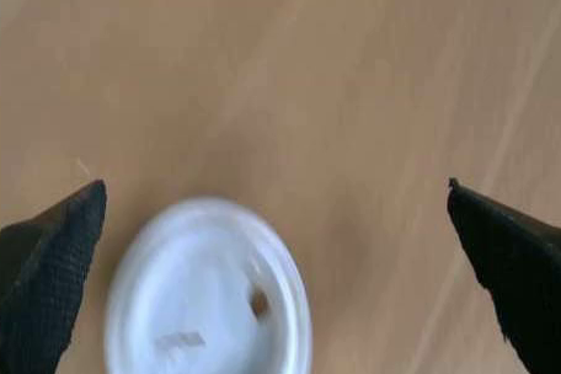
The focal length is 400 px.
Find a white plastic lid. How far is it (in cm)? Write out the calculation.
Location: (208, 329)
Opposite edges: (105, 326), (310, 326)
Span in the image = 310 - 105 = 205 px
True span: about 10.5 cm
Distance = focal length * true span / span in the image = 400 * 10.5 / 205 = 20.5 cm
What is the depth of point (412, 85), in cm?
25.0
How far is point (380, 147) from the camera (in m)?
0.239
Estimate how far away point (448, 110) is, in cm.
24.7
